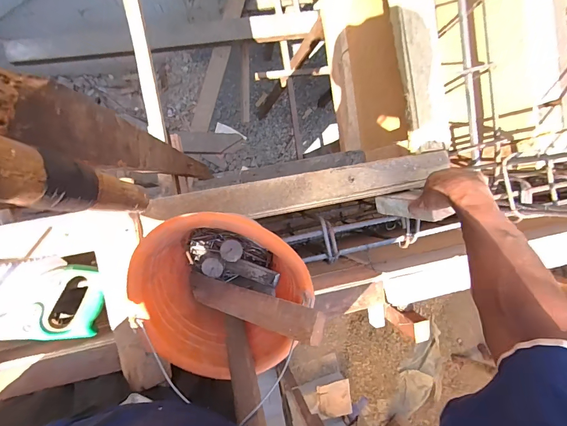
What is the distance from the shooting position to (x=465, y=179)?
1.511 ft

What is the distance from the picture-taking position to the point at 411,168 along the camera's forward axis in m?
0.648

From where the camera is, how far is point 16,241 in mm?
541

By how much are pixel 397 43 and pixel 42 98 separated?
2.097 ft

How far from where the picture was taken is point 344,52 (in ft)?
3.198

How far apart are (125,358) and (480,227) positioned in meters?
0.576

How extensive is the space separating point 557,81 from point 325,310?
2.173 feet

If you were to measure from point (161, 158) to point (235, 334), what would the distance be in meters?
0.334

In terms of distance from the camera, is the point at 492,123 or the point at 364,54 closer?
the point at 492,123

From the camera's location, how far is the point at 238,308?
18.66 inches

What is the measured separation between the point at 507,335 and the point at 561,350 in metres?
0.057

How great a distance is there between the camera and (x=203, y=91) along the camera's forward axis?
185.6cm

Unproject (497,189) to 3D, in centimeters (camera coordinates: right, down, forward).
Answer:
(47.5, -5.3, 73.0)

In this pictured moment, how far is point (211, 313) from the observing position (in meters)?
0.560

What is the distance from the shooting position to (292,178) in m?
0.611

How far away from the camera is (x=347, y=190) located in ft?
2.052

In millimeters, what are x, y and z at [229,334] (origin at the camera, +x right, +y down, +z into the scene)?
(-85, 191, 521)

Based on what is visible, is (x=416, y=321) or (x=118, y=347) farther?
(x=416, y=321)

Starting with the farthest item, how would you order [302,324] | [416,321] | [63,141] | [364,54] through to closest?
[416,321] > [364,54] > [302,324] > [63,141]

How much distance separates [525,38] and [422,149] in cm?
32.5

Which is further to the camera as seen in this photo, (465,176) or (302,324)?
(465,176)

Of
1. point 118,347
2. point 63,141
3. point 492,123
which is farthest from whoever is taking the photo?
point 492,123

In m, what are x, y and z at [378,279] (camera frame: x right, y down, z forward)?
(0.181, 0.127, 0.631)
